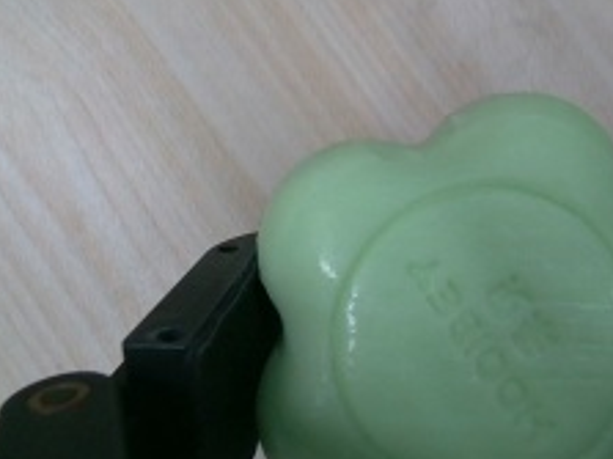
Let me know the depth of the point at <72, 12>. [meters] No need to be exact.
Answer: Around 0.14 m
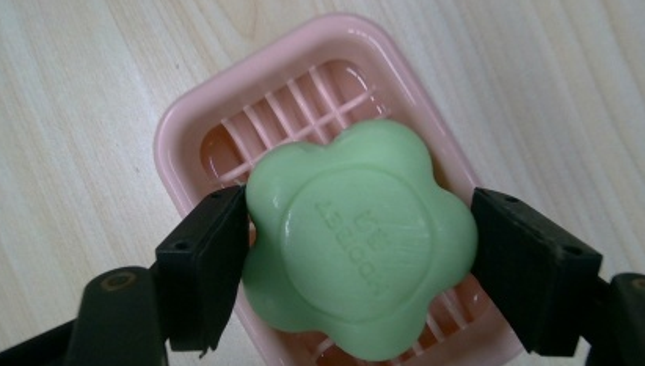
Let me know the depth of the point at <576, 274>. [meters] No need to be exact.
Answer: Around 0.06 m
